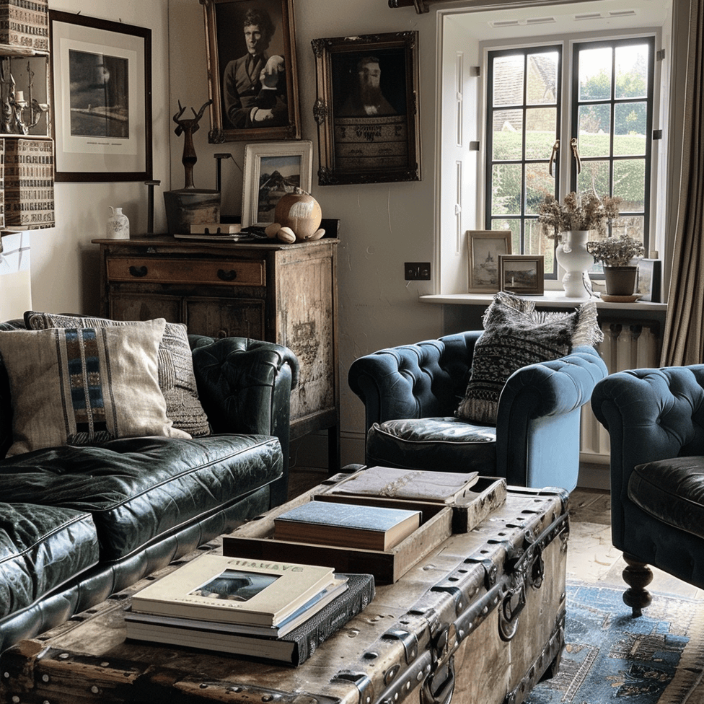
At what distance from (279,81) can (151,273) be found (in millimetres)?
1174

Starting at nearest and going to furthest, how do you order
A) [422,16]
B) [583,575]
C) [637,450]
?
[637,450]
[583,575]
[422,16]

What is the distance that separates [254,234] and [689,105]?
196 centimetres

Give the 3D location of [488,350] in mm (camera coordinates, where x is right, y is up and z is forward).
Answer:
(520, 4, 3560)

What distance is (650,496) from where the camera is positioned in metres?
2.59

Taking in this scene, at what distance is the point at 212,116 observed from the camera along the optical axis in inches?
187

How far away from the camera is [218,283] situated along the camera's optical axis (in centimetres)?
413

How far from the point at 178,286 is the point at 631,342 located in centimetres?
205

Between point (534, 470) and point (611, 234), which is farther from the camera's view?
point (611, 234)

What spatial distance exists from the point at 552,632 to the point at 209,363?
1.60 m

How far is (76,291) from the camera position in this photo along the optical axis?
4389 millimetres

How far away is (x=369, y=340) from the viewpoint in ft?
15.2

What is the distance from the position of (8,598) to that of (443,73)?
318cm

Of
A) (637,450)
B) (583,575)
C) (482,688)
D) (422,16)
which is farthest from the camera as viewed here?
(422,16)

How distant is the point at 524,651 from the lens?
6.94 ft

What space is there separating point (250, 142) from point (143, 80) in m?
0.61

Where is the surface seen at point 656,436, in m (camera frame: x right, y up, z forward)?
(0.89, -0.25, 2.73)

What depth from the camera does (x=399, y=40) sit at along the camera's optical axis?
4.36 metres

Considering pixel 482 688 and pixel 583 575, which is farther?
pixel 583 575

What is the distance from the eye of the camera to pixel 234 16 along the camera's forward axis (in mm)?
4646

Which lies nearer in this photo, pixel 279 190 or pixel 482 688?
pixel 482 688

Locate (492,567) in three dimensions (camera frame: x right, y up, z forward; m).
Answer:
(0.28, -0.43, 1.87)

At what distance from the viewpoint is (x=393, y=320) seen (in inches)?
181
